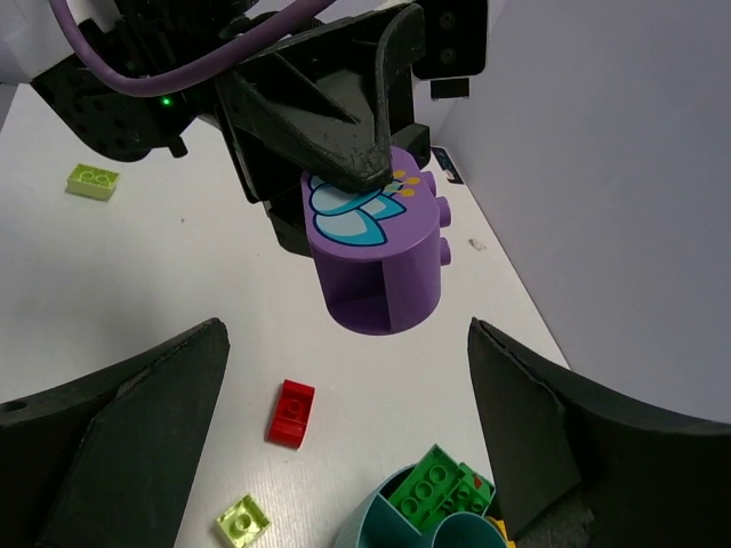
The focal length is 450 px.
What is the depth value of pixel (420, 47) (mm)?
approx. 216 millimeters
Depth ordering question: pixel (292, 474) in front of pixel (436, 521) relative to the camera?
nope
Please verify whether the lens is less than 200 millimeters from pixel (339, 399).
nope
